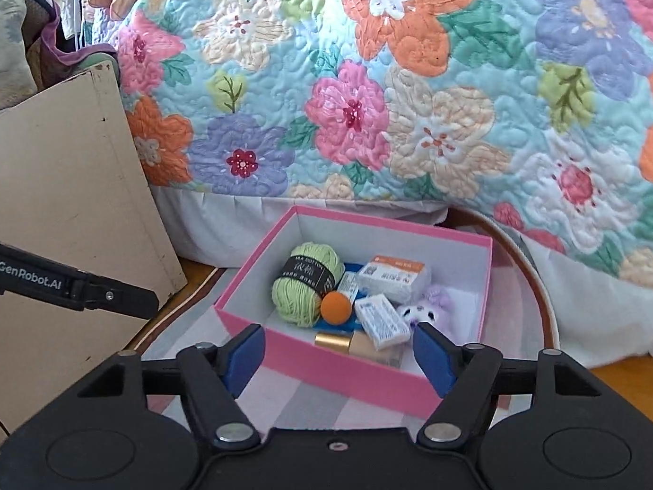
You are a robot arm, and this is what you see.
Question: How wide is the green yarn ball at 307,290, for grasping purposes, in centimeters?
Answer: 6.6cm wide.

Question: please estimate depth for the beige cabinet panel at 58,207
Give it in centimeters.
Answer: That's 33.2cm.

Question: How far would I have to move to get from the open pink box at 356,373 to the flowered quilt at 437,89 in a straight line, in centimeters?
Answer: ~29.6cm

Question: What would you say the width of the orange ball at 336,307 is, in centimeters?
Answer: My estimate is 4.2cm.

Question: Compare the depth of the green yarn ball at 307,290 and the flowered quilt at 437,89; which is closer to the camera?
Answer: The nearer one is the flowered quilt.

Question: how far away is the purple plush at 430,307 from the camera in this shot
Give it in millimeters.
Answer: Estimated at 430mm.

